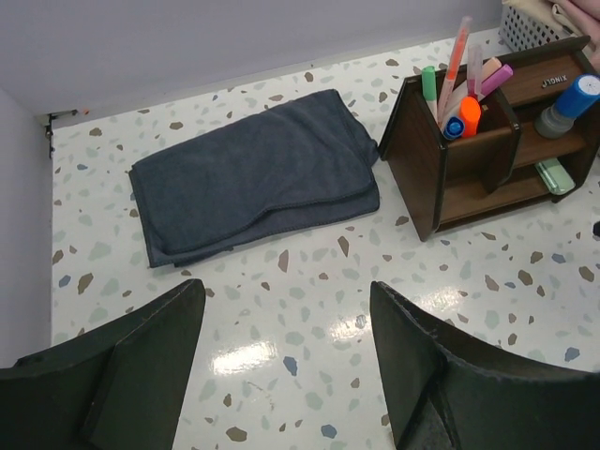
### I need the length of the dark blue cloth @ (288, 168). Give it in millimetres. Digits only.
314

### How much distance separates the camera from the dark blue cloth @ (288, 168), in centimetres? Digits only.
46.7

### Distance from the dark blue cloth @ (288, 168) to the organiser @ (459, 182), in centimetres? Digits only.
20.6

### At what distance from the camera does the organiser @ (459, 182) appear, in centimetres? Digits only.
41.5

